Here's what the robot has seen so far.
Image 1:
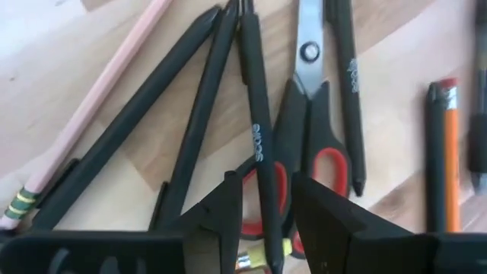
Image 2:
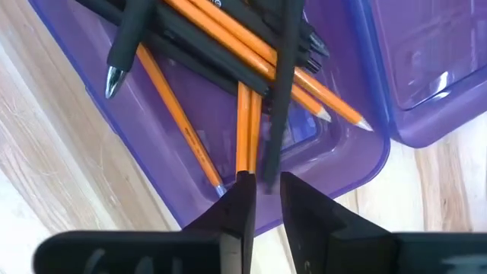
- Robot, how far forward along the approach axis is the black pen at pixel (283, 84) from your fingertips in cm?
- The along-axis distance from the fingertips to the black pen at pixel (283, 84) works out to 3.7 centimeters.
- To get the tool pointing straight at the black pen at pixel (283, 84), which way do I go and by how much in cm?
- You point straight at the black pen at pixel (283, 84) after moving 1.0 centimeters right and 3.7 centimeters up.
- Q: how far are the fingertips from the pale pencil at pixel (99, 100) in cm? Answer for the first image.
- The Euclidean distance from the gripper fingertips to the pale pencil at pixel (99, 100) is 8.9 centimeters.
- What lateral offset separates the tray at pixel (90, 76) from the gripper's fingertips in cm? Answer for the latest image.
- Lining my fingers up with the tray at pixel (90, 76) takes a sideways move of 10.4 centimeters left.
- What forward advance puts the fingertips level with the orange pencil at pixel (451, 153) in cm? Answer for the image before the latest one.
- Moving straight along its axis, the tool tip reaches the level of the orange pencil at pixel (451, 153) after 4.9 centimeters.
